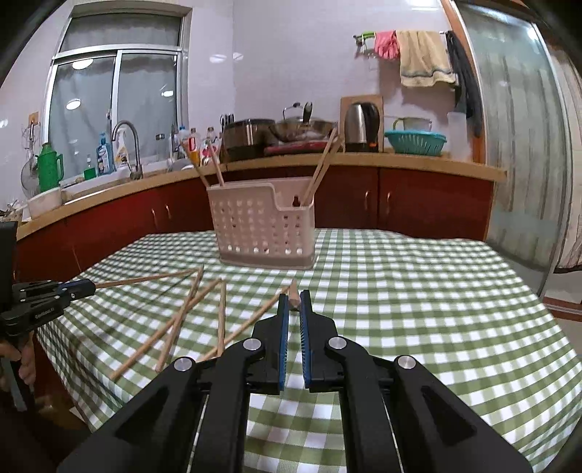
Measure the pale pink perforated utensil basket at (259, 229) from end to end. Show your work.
Real size ≈ 15.0 cm
Edges: (259, 179), (264, 267)
Size in pixels = √((264 − 259)² + (267 − 179)²) = 88 px
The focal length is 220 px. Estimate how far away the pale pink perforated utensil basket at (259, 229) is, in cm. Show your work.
Distance from the camera = focal length × real size / size in pixels = 220 × 15.0 / 88 = 37.5 cm
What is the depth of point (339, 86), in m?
1.069
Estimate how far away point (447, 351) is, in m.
0.176
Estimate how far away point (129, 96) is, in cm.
101.5
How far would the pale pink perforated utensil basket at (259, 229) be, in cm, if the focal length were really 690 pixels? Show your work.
Distance from the camera = focal length × real size / size in pixels = 690 × 15.0 / 88 = 117.6 cm
